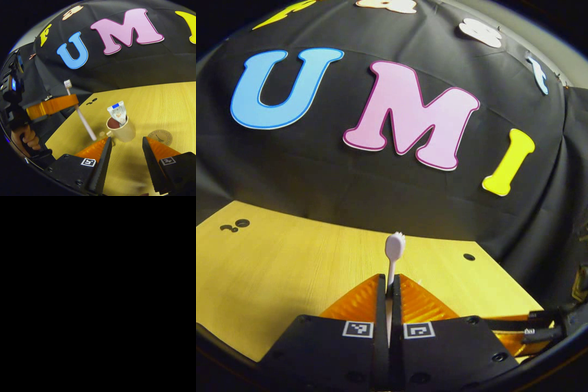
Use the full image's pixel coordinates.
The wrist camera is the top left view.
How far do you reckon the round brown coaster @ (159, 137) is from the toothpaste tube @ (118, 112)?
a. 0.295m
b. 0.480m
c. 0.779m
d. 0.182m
d

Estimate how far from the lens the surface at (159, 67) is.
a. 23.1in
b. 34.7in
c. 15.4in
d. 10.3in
c

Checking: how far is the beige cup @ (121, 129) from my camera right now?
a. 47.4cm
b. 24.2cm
b

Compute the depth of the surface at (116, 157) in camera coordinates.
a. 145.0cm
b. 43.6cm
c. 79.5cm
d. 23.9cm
d

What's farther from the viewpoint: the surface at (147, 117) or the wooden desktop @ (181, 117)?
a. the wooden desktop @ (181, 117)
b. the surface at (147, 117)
b

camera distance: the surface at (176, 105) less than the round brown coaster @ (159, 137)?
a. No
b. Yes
a

